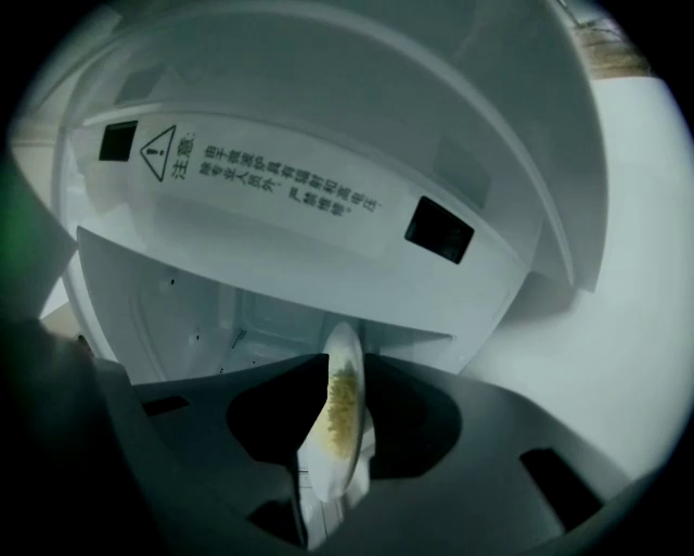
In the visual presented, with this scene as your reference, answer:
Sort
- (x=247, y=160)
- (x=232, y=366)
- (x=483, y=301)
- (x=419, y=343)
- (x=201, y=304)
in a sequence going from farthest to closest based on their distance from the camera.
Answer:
(x=232, y=366) → (x=201, y=304) → (x=419, y=343) → (x=483, y=301) → (x=247, y=160)

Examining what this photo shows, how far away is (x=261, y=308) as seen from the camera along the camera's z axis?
337 millimetres

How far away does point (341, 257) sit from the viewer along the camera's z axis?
4.0 centimetres

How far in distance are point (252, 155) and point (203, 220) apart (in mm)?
20

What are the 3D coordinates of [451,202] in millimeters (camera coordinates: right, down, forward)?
(28, -20, 38)

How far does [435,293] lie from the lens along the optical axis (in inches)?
1.95

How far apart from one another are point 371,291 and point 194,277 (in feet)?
0.823

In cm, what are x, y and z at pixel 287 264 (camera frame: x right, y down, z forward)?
(-1.5, -0.3, 3.9)

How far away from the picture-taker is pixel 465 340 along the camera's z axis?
0.064 m

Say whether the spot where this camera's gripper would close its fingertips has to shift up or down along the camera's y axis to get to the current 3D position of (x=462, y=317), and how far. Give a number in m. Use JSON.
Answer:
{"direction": "up", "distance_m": 0.037}

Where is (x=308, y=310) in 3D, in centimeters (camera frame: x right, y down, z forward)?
(-8.4, 7.3, 35.0)

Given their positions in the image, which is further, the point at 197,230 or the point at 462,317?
the point at 462,317

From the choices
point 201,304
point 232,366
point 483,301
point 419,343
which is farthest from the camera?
point 232,366

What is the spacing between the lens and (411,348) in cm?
8.5

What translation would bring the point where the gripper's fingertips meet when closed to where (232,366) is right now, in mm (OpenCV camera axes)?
(-216, 122, 152)

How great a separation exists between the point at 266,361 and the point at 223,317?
0.421 feet

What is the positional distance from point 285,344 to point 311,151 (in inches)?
15.93

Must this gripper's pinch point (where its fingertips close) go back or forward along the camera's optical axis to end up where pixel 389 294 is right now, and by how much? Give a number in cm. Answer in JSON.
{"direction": "back", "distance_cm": 6.0}

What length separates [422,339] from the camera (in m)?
0.078

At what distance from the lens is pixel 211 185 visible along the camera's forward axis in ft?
0.092

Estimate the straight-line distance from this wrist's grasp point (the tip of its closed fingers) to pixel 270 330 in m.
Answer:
0.316

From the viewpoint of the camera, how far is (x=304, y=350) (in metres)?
0.364

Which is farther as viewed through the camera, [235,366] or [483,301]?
[235,366]

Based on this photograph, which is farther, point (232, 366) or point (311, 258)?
point (232, 366)

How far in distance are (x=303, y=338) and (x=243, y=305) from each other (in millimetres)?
158

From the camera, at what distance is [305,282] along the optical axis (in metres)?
0.042
